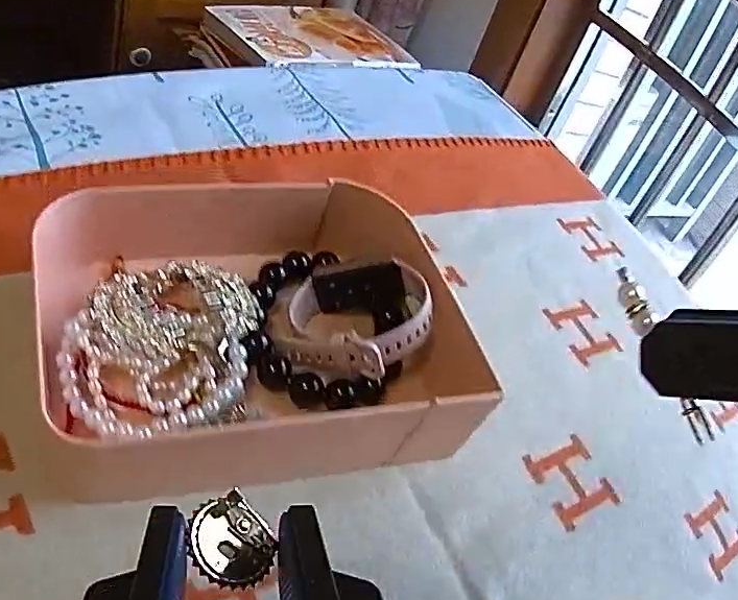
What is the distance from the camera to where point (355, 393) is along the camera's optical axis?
0.914ft

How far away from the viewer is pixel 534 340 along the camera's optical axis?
0.36m

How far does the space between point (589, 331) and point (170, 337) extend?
260mm

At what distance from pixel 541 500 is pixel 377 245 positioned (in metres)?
0.15

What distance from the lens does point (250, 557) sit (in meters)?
0.12

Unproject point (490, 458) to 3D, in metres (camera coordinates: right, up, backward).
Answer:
(0.059, -0.073, -0.296)

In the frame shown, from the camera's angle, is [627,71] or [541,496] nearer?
[541,496]

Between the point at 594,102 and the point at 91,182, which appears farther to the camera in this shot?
the point at 594,102

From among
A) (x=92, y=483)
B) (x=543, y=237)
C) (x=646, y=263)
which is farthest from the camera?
(x=646, y=263)

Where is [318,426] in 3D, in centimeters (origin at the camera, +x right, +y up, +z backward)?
(-1.7, -4.4, -22.3)

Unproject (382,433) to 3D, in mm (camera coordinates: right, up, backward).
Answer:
(6, -51, -247)

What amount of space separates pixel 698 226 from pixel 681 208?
3.9 centimetres

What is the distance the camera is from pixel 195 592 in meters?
0.21

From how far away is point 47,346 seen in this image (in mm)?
237

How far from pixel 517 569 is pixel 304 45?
68.0cm

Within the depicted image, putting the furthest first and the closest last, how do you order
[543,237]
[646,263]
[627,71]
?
[627,71]
[646,263]
[543,237]

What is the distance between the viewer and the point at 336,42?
2.647ft

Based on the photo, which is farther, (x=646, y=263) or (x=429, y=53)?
(x=429, y=53)

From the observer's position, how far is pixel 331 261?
12.91 inches

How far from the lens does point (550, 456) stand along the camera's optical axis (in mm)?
311

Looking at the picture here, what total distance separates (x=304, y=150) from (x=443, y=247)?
110mm

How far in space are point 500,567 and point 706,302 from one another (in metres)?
0.71

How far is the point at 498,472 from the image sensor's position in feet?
0.96
